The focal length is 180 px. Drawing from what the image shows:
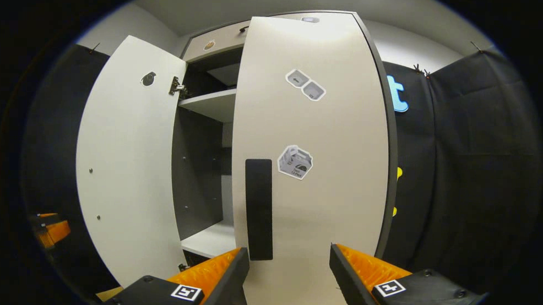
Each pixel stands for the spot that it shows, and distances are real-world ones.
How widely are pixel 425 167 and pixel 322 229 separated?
0.890m

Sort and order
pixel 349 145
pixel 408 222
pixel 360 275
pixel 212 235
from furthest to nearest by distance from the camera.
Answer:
pixel 408 222 > pixel 212 235 > pixel 349 145 > pixel 360 275

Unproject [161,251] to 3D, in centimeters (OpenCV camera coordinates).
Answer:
(-27.9, 26.0, 30.4)

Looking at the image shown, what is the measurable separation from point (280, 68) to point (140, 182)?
36.3cm

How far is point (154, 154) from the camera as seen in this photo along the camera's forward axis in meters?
0.338

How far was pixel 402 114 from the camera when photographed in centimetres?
75.4

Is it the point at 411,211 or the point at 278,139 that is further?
the point at 411,211

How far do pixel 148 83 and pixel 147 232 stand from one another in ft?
1.212

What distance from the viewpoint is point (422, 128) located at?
71.6 centimetres

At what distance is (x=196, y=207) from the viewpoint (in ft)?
1.635

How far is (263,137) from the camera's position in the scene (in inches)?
9.73

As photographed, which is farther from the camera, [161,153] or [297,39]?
[161,153]

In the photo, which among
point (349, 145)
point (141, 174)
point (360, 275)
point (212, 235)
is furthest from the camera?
point (212, 235)

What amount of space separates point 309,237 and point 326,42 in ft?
1.257

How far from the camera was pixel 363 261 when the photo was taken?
0.088 m

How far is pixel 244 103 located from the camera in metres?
0.254

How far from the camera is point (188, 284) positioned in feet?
0.224

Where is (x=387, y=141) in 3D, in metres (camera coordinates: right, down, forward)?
(0.181, -0.024, 0.236)

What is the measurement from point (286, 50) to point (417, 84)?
3.473 feet

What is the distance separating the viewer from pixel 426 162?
690 mm

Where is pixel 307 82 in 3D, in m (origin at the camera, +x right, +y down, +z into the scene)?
(0.053, -0.124, 0.251)

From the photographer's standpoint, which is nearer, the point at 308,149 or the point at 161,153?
the point at 308,149

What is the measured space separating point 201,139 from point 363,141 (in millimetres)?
471
